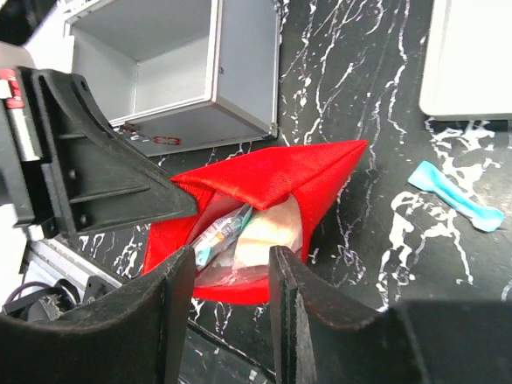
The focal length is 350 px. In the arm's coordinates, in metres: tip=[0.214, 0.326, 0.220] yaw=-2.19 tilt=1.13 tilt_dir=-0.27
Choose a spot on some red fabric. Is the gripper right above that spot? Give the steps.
Red fabric: pixel (259, 178)
Spot straight below the gripper: (364, 256)
Error right in the image ≈ -0.013 m
Error up in the image ≈ 0.042 m
Image right, in the arm's axes = (cos(yaw), sin(yaw)) = (cos(-2.19), sin(-2.19)) = (-0.580, -0.814)
Image up, in the arm's axes = (-sin(yaw), cos(yaw)) = (0.814, -0.580)
Move = error right × image right + error up × image up = -0.013 × (-0.580, -0.814) + 0.042 × (0.814, -0.580) = (0.042, -0.014) m
Goal = tip + move = (0.214, 0.326) + (0.042, -0.014) = (0.256, 0.312) m
Length of the move = √(0.042² + (-0.014)²) = 0.044 m
Lined up (within 0.02 m)? 0.044 ≥ 0.02, so no
